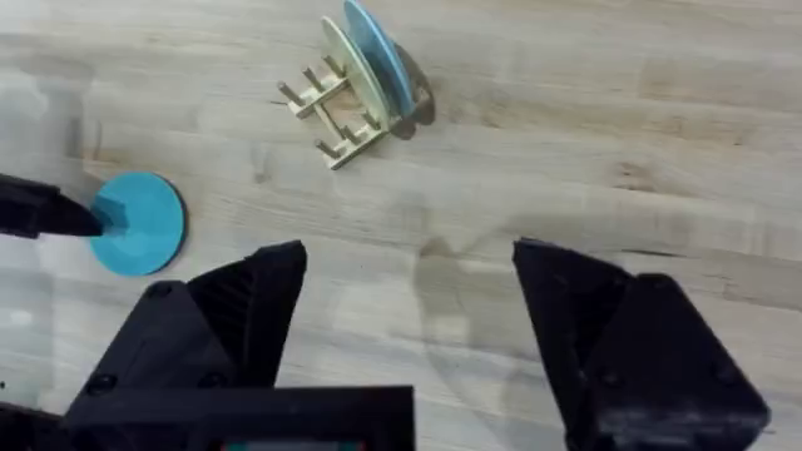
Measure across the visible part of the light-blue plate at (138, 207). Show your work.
Physical size ≈ 11.3 cm
Edges: (137, 173), (137, 274)
Size in pixels = 274 − 173 = 101 px
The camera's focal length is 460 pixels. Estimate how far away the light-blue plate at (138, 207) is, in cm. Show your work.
Distance from the camera = focal length × physical size ÷ size in pixels = 460 × 11.3 ÷ 101 = 51.5 cm
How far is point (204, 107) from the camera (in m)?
0.509
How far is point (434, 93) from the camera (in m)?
0.475
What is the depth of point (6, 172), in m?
0.538
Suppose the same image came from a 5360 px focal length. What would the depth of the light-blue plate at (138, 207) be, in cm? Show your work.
Distance from the camera = focal length × physical size ÷ size in pixels = 5360 × 11.3 ÷ 101 = 599.7 cm
